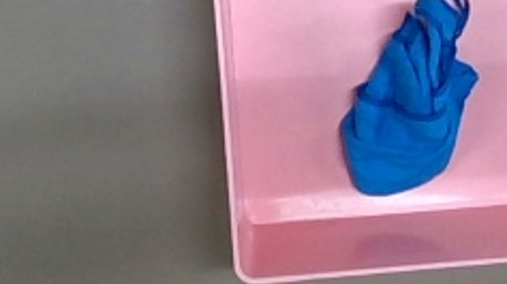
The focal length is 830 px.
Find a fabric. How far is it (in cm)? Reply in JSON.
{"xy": [401, 127], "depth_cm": 62.9}
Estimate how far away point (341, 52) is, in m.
0.645
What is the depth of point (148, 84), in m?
0.644
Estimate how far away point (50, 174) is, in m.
0.653
